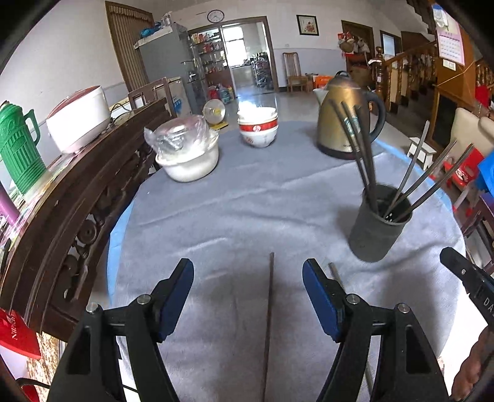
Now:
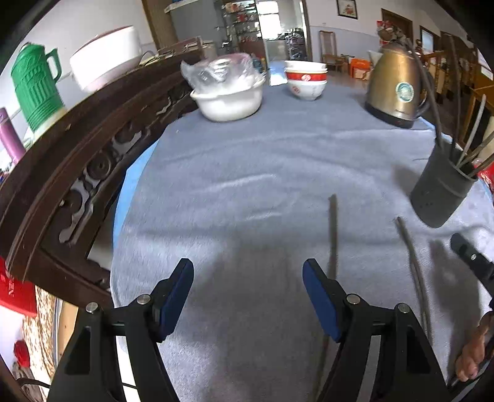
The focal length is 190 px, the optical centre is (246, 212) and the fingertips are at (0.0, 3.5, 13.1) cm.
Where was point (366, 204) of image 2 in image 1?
[303, 254]
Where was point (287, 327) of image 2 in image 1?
[240, 355]
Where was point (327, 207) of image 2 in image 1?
[268, 262]
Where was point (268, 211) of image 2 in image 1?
[221, 271]
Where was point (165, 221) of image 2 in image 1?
[147, 281]
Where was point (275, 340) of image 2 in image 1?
[232, 363]
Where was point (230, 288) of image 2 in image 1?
[198, 330]
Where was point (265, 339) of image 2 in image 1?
[225, 363]
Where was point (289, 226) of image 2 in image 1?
[237, 282]
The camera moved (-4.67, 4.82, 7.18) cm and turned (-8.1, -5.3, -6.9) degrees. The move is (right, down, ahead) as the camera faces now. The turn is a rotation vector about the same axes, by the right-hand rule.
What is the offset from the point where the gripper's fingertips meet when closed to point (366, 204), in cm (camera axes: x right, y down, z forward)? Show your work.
Match in image 1: (303, 254)
Lens distortion: too large to triangulate
Estimated depth ≈ 20.9 cm
Right of the camera ≈ 15.3 cm
Down from the camera ≈ -1.0 cm
Offset = (right, down, depth) - fingertips = (15.3, -1.0, 20.9) - (0.0, 3.5, 13.1) = (15.3, -4.5, 7.8) cm
Between the fingers? no
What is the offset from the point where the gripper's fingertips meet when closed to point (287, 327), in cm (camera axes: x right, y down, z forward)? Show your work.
Match in image 1: (240, 355)
Lens distortion: too large to triangulate
Estimated depth ≈ 14.5 cm
Right of the camera ≈ 3.6 cm
Down from the camera ≈ 10.3 cm
Offset = (right, down, depth) - fingertips = (3.6, 10.3, 14.5) - (0.0, 3.5, 13.1) = (3.6, 6.8, 1.4) cm
Between the fingers? no
